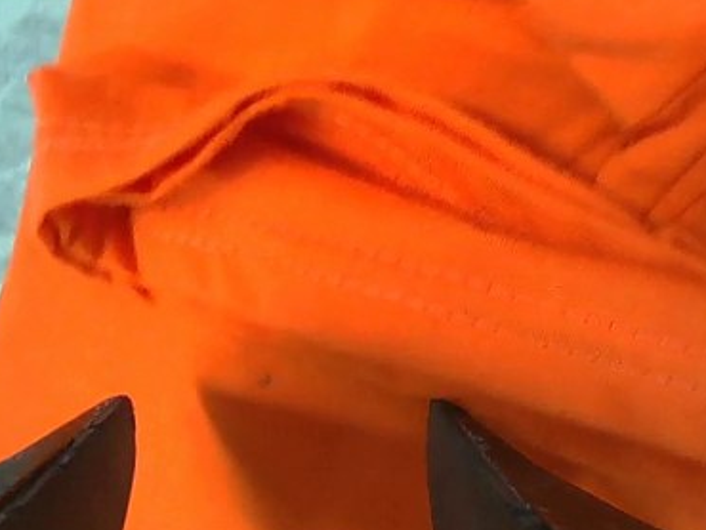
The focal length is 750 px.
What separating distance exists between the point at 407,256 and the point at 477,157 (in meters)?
0.019

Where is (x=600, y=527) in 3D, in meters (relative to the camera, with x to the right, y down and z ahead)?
(0.028, 0.029, 0.083)

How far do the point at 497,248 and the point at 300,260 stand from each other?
3.3cm

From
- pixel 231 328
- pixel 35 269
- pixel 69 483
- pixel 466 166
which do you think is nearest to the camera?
pixel 69 483

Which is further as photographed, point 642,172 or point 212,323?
point 212,323

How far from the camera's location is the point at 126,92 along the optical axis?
0.458ft

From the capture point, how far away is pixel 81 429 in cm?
11.8

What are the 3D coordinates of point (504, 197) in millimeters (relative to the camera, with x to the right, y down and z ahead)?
(24, -11, 124)

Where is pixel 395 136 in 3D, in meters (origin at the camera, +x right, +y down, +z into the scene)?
(0.007, -0.021, 0.127)

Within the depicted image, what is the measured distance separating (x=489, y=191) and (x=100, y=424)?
0.075 metres

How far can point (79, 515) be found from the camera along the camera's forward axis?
0.108 meters

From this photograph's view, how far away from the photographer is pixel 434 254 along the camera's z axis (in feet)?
0.410

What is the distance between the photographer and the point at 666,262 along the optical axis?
4.78 inches

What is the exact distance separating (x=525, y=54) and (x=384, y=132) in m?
0.028

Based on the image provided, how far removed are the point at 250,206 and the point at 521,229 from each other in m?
0.047

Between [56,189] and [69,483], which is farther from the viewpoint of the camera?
[56,189]

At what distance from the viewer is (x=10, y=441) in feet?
0.602

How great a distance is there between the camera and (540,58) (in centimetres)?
13.1

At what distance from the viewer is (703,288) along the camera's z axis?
0.120 metres

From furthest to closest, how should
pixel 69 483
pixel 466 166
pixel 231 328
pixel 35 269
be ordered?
pixel 35 269, pixel 231 328, pixel 466 166, pixel 69 483

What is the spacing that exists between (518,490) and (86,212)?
94 mm

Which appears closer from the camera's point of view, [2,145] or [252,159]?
[252,159]

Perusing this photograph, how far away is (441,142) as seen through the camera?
0.123 meters
